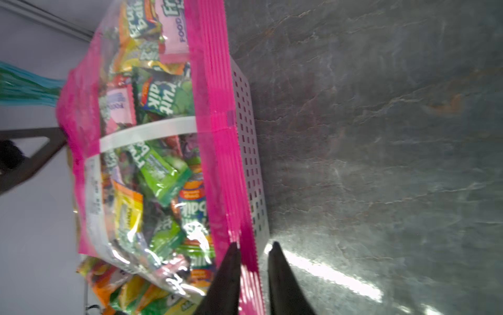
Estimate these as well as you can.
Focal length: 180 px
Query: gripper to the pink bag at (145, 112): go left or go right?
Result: Left.
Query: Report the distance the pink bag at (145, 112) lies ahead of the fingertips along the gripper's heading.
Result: Approx. 0.056 metres.
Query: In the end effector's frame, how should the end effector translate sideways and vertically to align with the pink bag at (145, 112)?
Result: Left 0.073 metres / up 0.058 metres.
